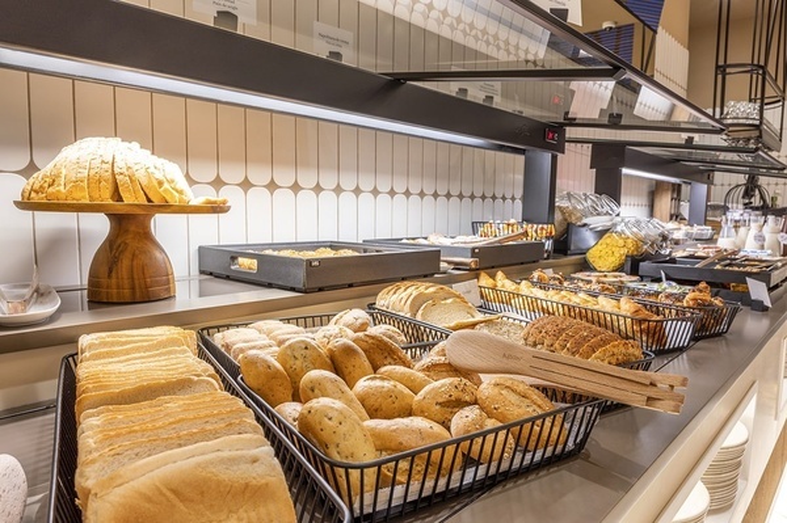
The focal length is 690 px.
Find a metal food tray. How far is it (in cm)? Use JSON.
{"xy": [316, 268], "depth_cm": 108.7}
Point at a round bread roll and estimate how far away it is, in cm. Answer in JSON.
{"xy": [340, 443], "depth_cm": 59.0}
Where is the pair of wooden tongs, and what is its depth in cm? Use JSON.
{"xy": [564, 370], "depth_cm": 71.8}
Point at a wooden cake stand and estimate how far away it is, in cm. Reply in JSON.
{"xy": [129, 248], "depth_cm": 98.2}
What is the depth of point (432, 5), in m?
0.869
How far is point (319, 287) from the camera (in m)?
1.102
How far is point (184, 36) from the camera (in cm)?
92.1
